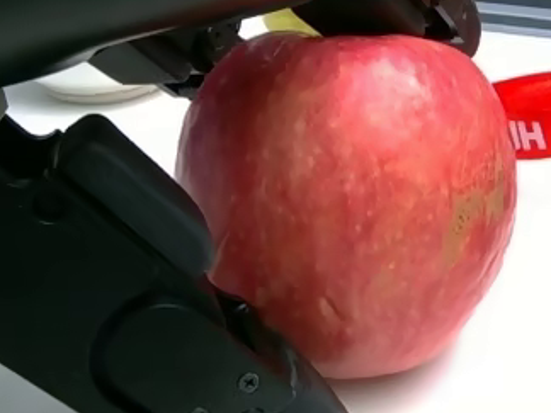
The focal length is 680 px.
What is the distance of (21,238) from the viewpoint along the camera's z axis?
3.31 inches

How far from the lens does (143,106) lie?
0.938 feet

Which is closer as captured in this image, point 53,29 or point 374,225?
point 53,29

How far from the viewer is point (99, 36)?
0.222 ft

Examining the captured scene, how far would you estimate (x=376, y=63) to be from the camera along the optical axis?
109 mm

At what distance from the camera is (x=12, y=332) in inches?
3.48

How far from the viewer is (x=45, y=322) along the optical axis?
89 millimetres

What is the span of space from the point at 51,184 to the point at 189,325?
0.083ft

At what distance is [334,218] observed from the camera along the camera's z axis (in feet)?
0.347

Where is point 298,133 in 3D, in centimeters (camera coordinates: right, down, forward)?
(0.4, -1.2, 10.6)

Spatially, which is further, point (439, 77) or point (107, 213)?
point (439, 77)

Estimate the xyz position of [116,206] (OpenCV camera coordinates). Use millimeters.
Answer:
(-20, 0, 89)

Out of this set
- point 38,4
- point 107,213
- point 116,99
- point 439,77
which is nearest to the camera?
point 38,4

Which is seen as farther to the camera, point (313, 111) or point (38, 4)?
point (313, 111)

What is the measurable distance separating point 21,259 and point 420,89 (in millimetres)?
65

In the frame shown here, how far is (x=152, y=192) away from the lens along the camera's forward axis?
0.089 meters

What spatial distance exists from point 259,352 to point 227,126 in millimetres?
39

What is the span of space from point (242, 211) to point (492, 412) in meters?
0.073

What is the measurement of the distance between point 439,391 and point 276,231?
6.4cm

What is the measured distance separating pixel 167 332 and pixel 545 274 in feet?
0.404

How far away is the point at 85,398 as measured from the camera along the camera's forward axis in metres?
0.094

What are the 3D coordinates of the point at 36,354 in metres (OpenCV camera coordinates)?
(-0.030, 0.019, 0.090)

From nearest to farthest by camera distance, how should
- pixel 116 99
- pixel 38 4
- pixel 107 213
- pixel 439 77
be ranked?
pixel 38 4
pixel 107 213
pixel 439 77
pixel 116 99
